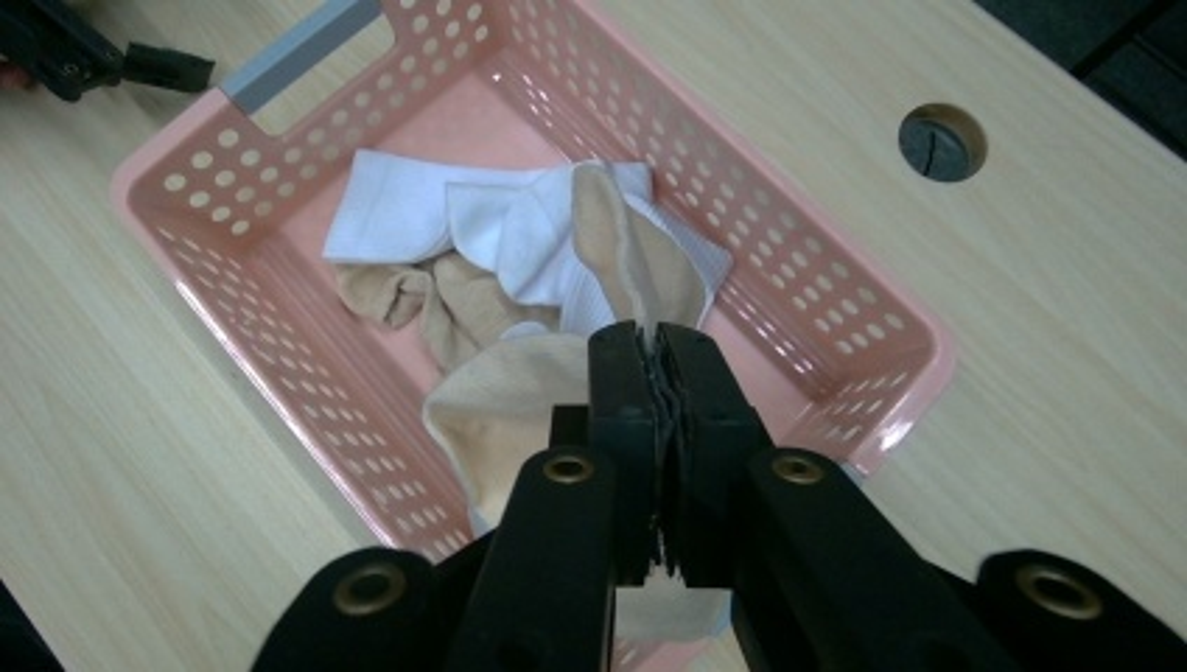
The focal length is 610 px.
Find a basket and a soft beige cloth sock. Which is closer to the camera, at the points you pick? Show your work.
Basket: at (508, 85), depth: about 34.9 cm
Soft beige cloth sock: at (443, 289), depth: about 30.2 cm
Compare the depths: 30.2 < 34.9
Answer: soft beige cloth sock
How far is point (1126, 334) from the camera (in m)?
0.316
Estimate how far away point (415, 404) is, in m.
0.311
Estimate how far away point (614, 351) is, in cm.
10.2
